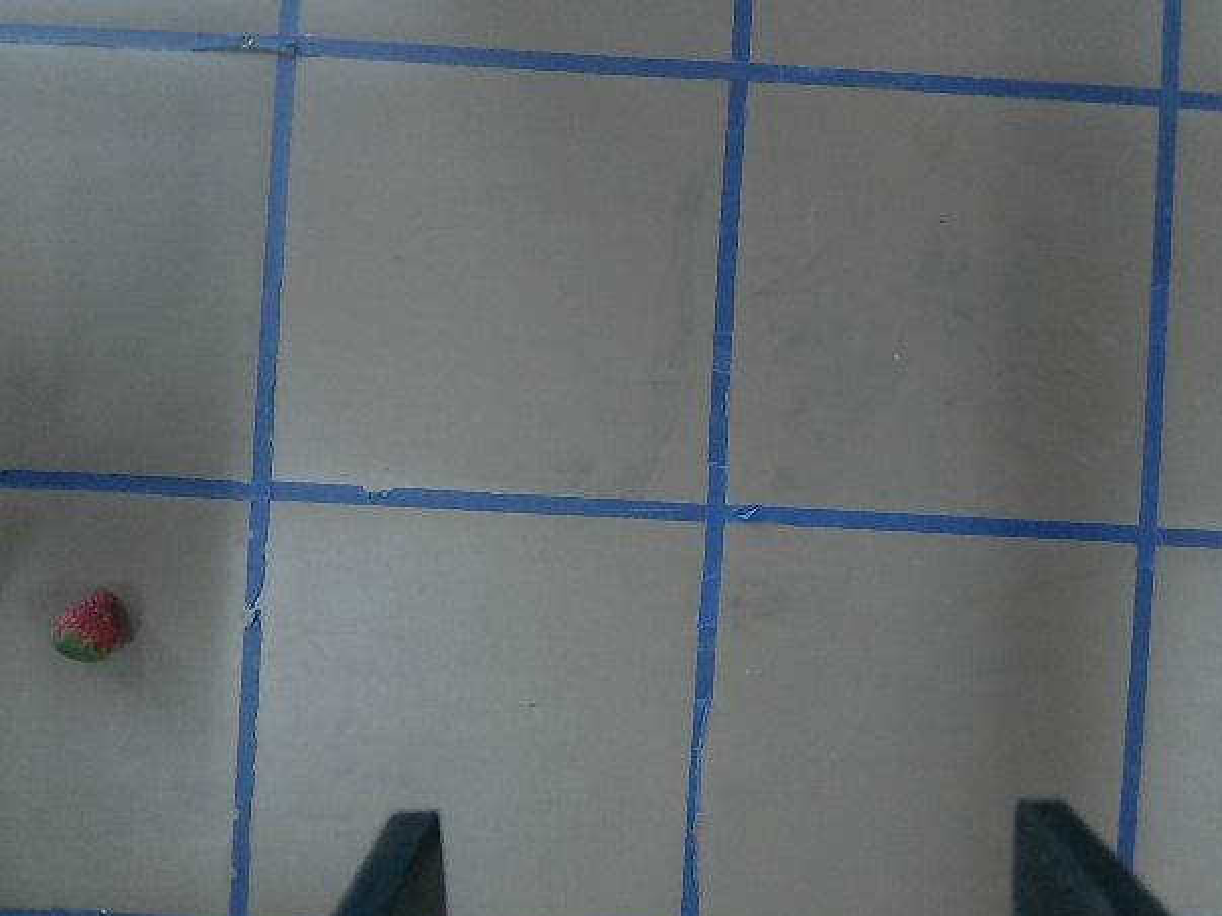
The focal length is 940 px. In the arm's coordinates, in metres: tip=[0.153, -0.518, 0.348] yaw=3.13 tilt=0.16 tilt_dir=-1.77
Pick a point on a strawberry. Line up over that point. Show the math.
Strawberry: pixel (88, 633)
Where the gripper would land: (663, 628)
Offset right in the picture ≈ -0.291 m
Offset up in the picture ≈ 0.007 m
Picture right, in the arm's axes = (cos(yaw), sin(yaw)) = (cos(3.13), sin(3.13)) = (-1.000, 0.012)
Picture up, in the arm's axes = (-sin(yaw), cos(yaw)) = (-0.012, -1.000)
Move = offset right × picture right + offset up × picture up = -0.291 × (-1.000, 0.012) + 0.007 × (-0.012, -1.000) = (0.291, -0.010) m
New position = tip + move = (0.153, -0.518) + (0.291, -0.010) = (0.444, -0.528) m
Length of the move = √(0.291² + (-0.010)²) = 0.291 m
Lined up before the move (within 0.02 m)? 0.291 ≥ 0.02, so no
